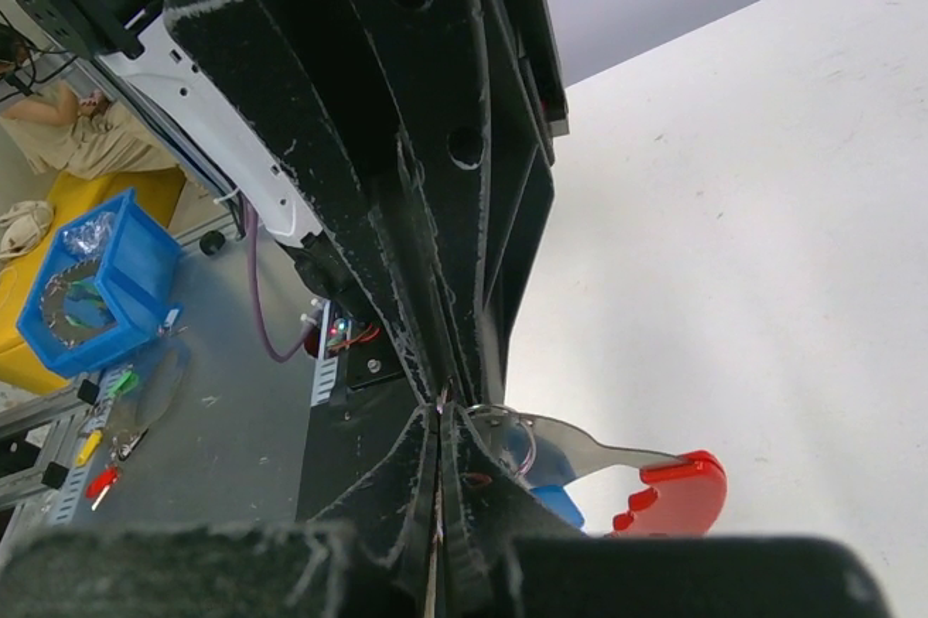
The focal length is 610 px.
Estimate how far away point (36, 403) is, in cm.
88.8
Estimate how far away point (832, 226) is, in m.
0.473
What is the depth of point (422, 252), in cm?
14.8
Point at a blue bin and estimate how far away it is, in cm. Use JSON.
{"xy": [135, 275], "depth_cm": 83.3}
